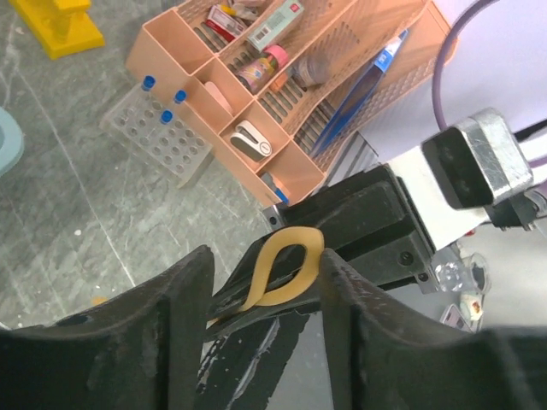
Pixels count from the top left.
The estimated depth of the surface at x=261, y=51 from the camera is 65 cm.
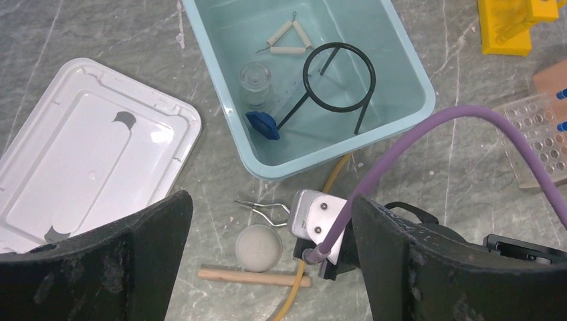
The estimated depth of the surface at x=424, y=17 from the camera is 48 cm.
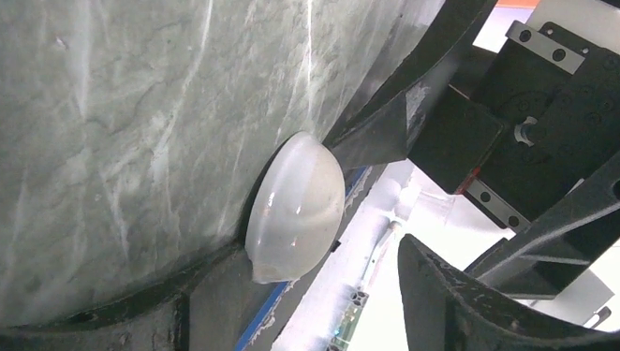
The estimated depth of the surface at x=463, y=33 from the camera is 20 cm.
